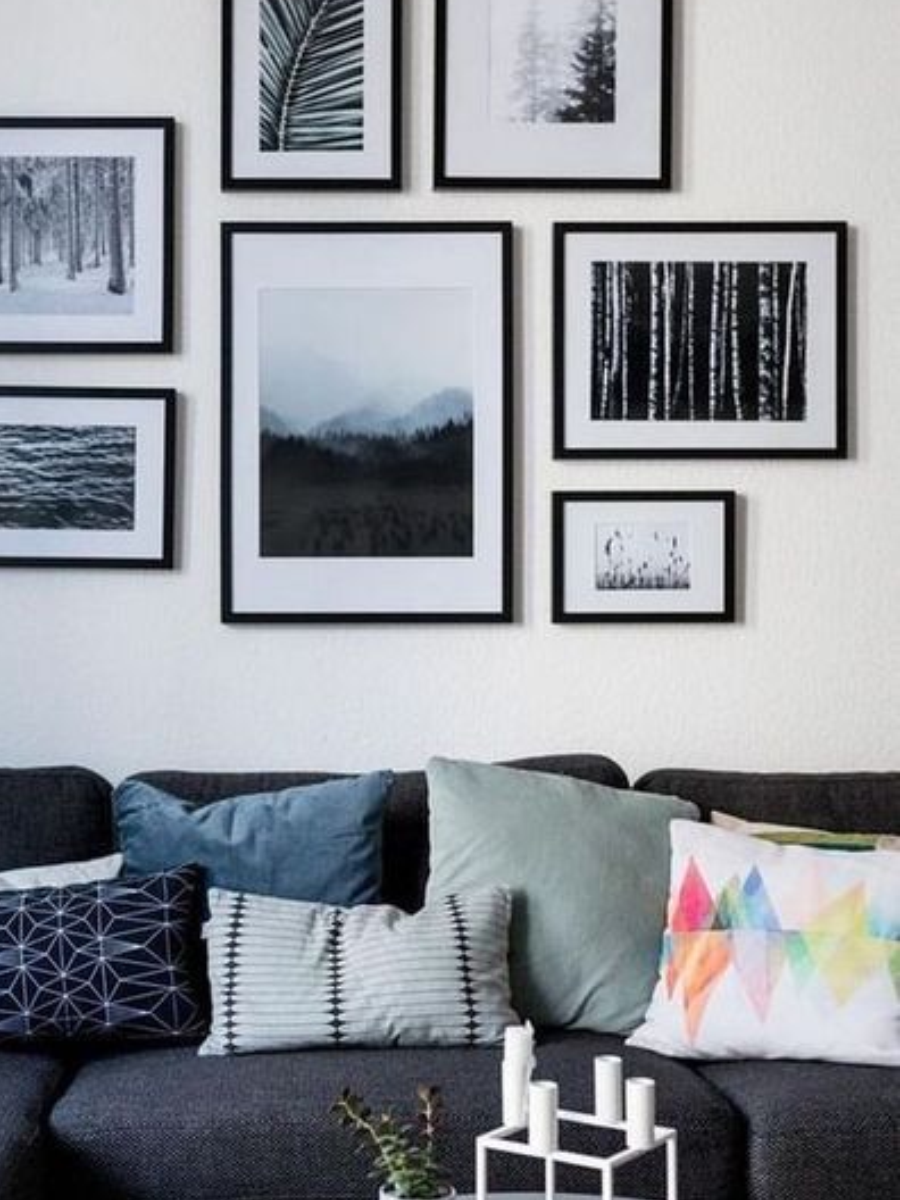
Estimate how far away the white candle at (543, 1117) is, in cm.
204.9
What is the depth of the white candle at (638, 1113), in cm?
204.9
